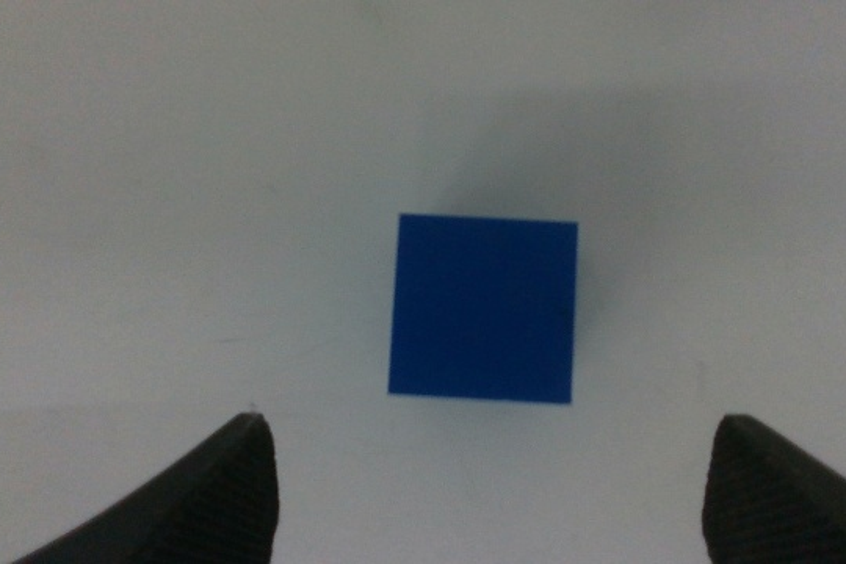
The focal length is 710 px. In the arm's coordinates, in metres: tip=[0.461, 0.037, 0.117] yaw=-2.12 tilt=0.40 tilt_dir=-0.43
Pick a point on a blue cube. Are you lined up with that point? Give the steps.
Blue cube: at (483, 307)
Spot straight below the gripper: (490, 412)
Gap right in the picture ≈ -0.002 m
Gap up in the picture ≈ 0.027 m
Picture right, in the arm's axes = (cos(yaw), sin(yaw)) = (cos(-2.12), sin(-2.12)) = (-0.522, -0.853)
Picture up, in the arm's axes = (-sin(yaw), cos(yaw)) = (0.853, -0.522)
Move = gap right × picture right + gap up × picture up = -0.002 × (-0.522, -0.853) + 0.027 × (0.853, -0.522) = (0.024, -0.012) m
Goal = tip + move = (0.461, 0.037) + (0.024, -0.012) = (0.485, 0.025) m
Length of the move = √(0.024² + (-0.012)²) = 0.027 m
Lined up (within 0.02 m)? 0.027 ≥ 0.02, so no
